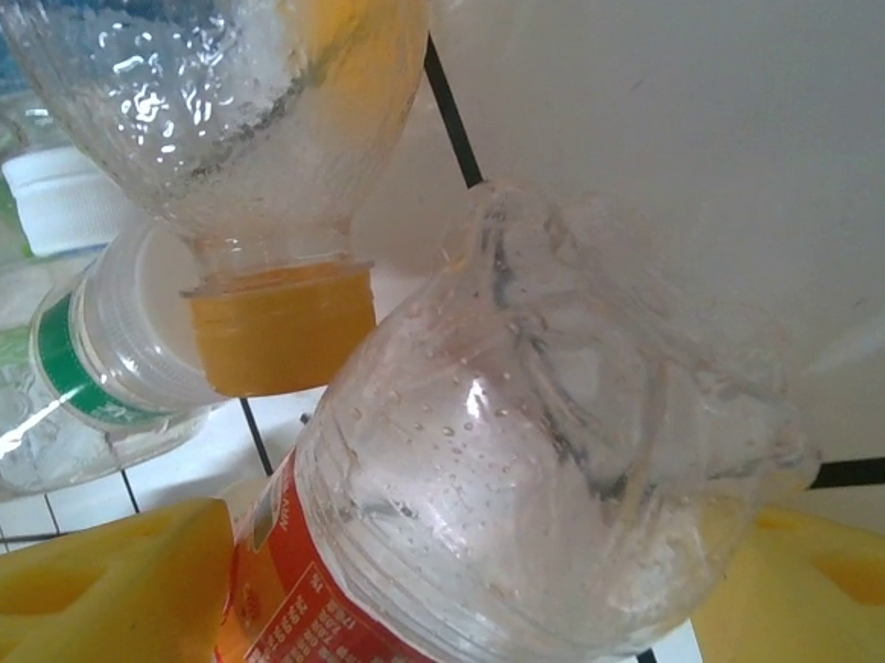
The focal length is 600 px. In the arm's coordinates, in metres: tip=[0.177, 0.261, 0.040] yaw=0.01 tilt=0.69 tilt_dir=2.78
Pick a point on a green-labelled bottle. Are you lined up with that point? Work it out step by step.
Green-labelled bottle: at (78, 376)
Where the gripper would land if it went straight down: (455, 526)
Gap right in the picture ≈ -0.081 m
Gap up in the picture ≈ 0.014 m
Picture right, in the arm's axes = (cos(yaw), sin(yaw)) = (cos(0.01), sin(0.01)) = (1.000, 0.010)
Picture up, in the arm's axes = (-sin(yaw), cos(yaw)) = (-0.010, 1.000)
Move = gap right × picture right + gap up × picture up = -0.081 × (1.000, 0.010) + 0.014 × (-0.010, 1.000) = (-0.081, 0.013) m
Target = tip + move = (0.177, 0.261) + (-0.081, 0.013) = (0.096, 0.274) m
Length of the move = √((-0.081)² + 0.013²) = 0.082 m
Lined up (within 0.02 m)? 0.082 ≥ 0.02, so no
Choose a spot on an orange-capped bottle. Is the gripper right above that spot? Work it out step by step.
Orange-capped bottle: at (283, 321)
Where the gripper would land if it went straight down: (455, 526)
Gap right in the picture ≈ -0.019 m
Gap up in the picture ≈ 0.033 m
Picture right, in the arm's axes = (cos(yaw), sin(yaw)) = (cos(0.01), sin(0.01)) = (1.000, 0.010)
Picture up, in the arm's axes = (-sin(yaw), cos(yaw)) = (-0.010, 1.000)
Move = gap right × picture right + gap up × picture up = -0.019 × (1.000, 0.010) + 0.033 × (-0.010, 1.000) = (-0.019, 0.033) m
Target = tip + move = (0.177, 0.261) + (-0.019, 0.033) = (0.158, 0.294) m
Length of the move = √((-0.019)² + 0.033²) = 0.038 m
Lined up (within 0.02 m)? 0.038 ≥ 0.02, so no
